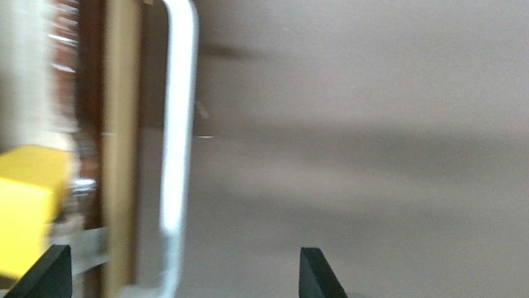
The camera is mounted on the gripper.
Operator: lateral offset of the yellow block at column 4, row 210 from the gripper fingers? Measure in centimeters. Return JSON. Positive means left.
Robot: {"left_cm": 8.4}
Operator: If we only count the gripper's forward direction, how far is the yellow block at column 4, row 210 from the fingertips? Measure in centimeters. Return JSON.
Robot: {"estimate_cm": 1.3}
